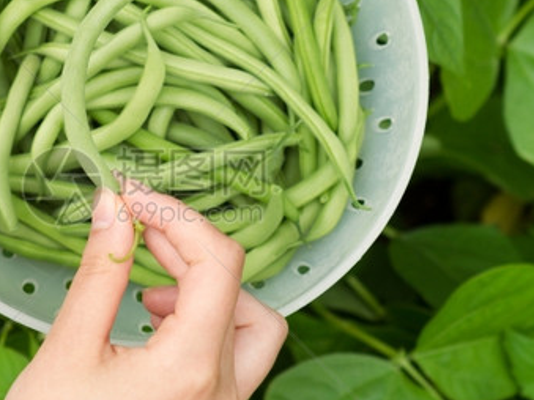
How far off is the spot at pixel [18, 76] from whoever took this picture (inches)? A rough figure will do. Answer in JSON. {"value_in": 21}
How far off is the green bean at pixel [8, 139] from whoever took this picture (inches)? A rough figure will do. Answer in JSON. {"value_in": 20}
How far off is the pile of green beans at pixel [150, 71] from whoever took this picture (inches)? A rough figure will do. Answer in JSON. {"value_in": 20}
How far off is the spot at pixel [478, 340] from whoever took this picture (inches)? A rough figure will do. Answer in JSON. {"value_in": 25}
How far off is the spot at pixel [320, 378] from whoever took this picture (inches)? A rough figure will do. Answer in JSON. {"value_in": 24}
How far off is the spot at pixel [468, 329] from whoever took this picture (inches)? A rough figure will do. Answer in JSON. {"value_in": 25}
